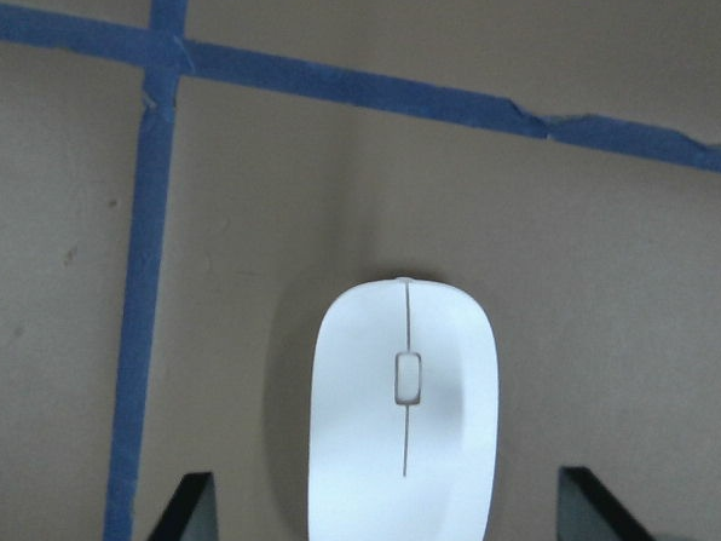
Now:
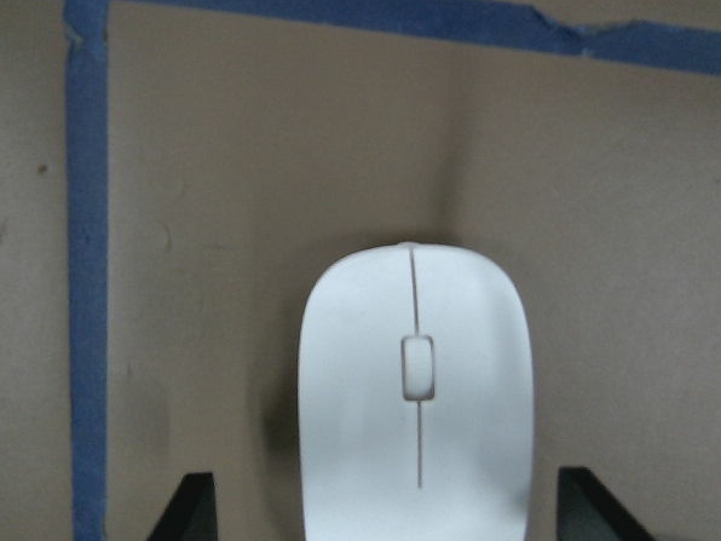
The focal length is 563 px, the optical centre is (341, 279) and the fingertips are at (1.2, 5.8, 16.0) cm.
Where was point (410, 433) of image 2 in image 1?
[399, 431]
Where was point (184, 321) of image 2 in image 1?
[217, 332]
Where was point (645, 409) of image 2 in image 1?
[589, 423]
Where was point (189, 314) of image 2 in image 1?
[221, 326]
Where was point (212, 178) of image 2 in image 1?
[250, 218]
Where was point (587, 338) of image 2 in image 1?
[544, 362]
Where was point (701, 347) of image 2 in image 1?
[636, 373]
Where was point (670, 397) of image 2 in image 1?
[610, 413]
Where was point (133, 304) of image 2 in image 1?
[176, 316]
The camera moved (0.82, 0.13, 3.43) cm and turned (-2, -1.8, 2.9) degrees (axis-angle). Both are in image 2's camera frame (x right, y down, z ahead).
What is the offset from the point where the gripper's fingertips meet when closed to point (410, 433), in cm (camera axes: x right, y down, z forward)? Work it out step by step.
Match in image 1: (399, 431)
Lens distortion: small
With the camera's turn undone = (399, 431) rotated by (2, 1.8, -2.9) degrees = (423, 407)
Parallax in y = 407 − 433 = -26 px
Pixels from centre = 407 − 279 = 128 px
Depth = (focal length × move down − pixels from centre × move ahead) / parallax = (563 × 0.13 − 128 × 3.43) / (-26) = (73.19 − 439.04) / (-26) = -365.85 / (-26) = 14.1 cm
Right of the camera = (x − centre x) × depth / focal length = (410 − 341) × 14.1 / 563 = 1.7 cm
Down from the camera = (y − centre y) × depth / focal length = (433 − 279) × 14.1 / 563 = 3.9 cm
Offset = (right, down, depth) − fingertips = (1.7, 3.9, 14.1) − (1.2, 5.8, 16.0) = (0.5, -1.9, -1.9) cm
Between the fingers? no
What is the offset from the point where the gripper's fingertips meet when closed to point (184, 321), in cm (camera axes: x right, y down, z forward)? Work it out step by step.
Match in image 1: (217, 332)
Lens distortion: small
With the camera's turn undone = (217, 332) rotated by (2, 1.8, -2.9) degrees = (238, 318)
Parallax in x = 238 − 184 = 54 px
Pixels from centre = 238 − 341 = -103 px
Depth = (focal length × move right − pixels from centre × move ahead) / parallax = (563 × 0.82 − (-103) × 3.43) / 54 = (461.66 − (-353.29)) / 54 = 814.95 / 54 = 15.1 cm
Right of the camera = (x − centre x) × depth / focal length = (184 − 341) × 15.1 / 563 = -4.2 cm
Down from the camera = (y − centre y) × depth / focal length = (321 − 279) × 15.1 / 563 = 1.1 cm
Offset = (right, down, depth) − fingertips = (-4.2, 1.1, 15.1) − (1.2, 5.8, 16.0) = (-5.4, -4.7, -0.9) cm
Between the fingers? no
